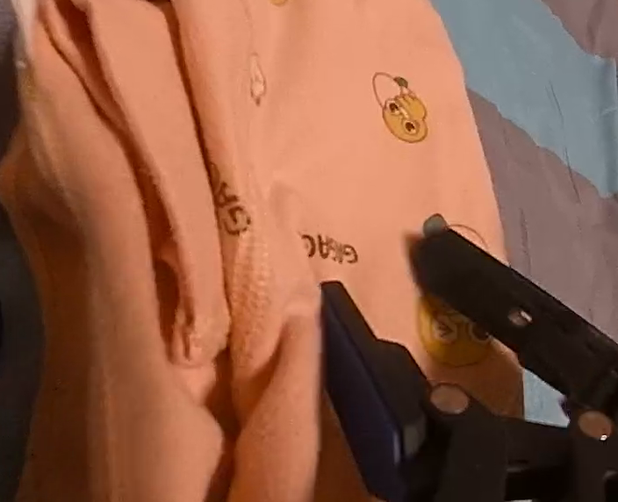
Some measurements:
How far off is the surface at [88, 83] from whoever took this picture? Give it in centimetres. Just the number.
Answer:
8.7
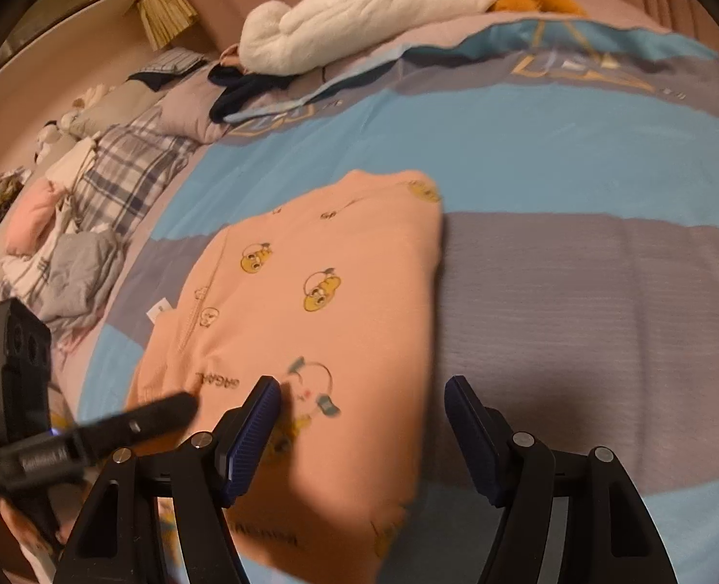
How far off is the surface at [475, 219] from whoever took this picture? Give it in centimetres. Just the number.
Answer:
17.9
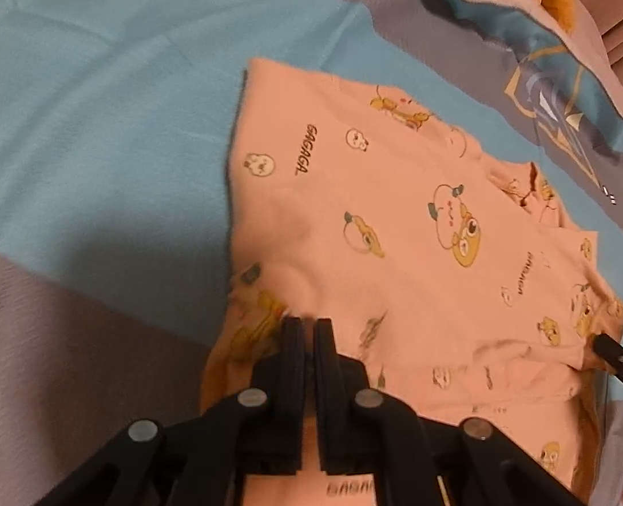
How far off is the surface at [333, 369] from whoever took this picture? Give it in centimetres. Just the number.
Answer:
9.2
